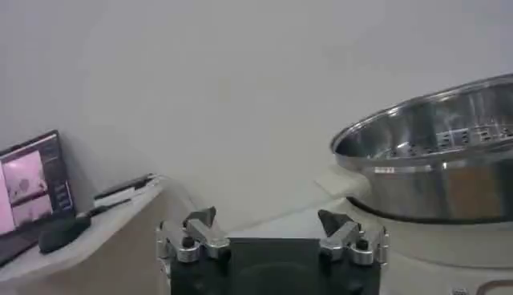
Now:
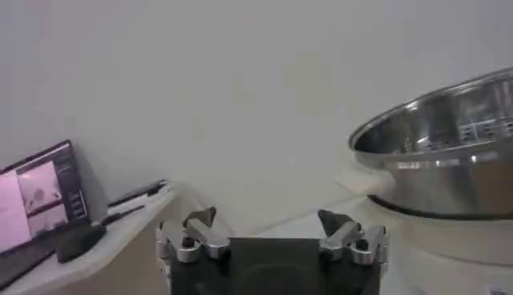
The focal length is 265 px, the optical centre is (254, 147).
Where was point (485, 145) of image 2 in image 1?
[451, 154]
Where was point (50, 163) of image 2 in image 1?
[37, 153]
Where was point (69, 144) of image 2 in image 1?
[56, 135]
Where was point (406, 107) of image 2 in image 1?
[388, 112]
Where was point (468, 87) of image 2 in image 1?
[446, 96]
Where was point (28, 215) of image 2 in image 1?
[12, 205]
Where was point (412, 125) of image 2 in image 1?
[392, 130]
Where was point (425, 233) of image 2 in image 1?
[397, 235]
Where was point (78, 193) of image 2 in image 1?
[64, 184]
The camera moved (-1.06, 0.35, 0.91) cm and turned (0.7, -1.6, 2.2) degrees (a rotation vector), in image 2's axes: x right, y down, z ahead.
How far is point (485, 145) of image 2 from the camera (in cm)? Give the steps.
Same point in image 1: (451, 154)
Lens distortion: small
Without the rotation = (451, 154) rotated by (-0.7, 1.6, -2.2) degrees = (463, 150)
Shift in x = 463 - 485 = -22 px
Pixels from centre = 463 - 254 = 209 px
Depth = (focal length * move right - pixels from centre * move ahead) / shift = (265 * (-1.06) - 209 * 0.91) / (-22) = (-280.9 - 190.19) / (-22) = -471.09 / (-22) = 21.4 cm
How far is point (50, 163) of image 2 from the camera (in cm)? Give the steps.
Same point in image 1: (37, 153)
Lens distortion: small
Without the rotation = (37, 153) rotated by (-0.7, 1.6, -2.2) degrees = (49, 164)
Shift in x = 49 - 50 = -1 px, too small to triangulate
Depth ≈ 75.1 cm
